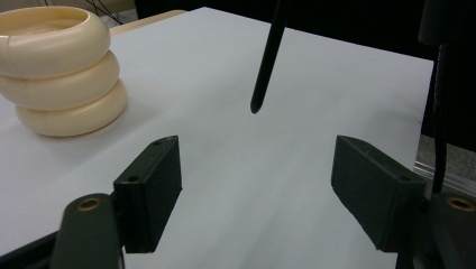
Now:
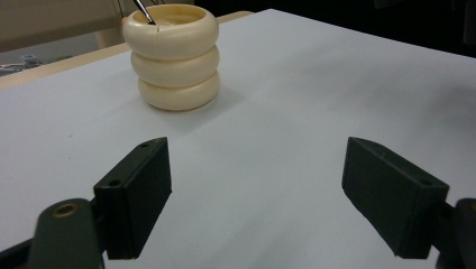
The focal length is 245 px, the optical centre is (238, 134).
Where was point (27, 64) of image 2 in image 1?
out of view
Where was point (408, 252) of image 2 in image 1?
on the gripper
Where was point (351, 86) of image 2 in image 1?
[279, 89]
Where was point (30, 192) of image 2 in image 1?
out of view
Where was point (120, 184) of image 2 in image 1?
on the gripper
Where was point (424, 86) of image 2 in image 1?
[351, 84]
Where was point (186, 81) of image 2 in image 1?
[72, 101]
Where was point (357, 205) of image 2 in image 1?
on the gripper
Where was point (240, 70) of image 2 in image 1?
[159, 78]
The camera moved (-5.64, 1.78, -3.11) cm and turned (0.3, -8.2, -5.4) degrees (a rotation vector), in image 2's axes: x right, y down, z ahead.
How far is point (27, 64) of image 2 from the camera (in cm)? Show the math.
Match in image 1: out of view, so can't triangulate
Depth ≈ 189.5 cm
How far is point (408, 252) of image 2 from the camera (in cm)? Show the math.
Match in image 1: it moves with the camera, so can't triangulate
Depth ≈ 7.2 cm
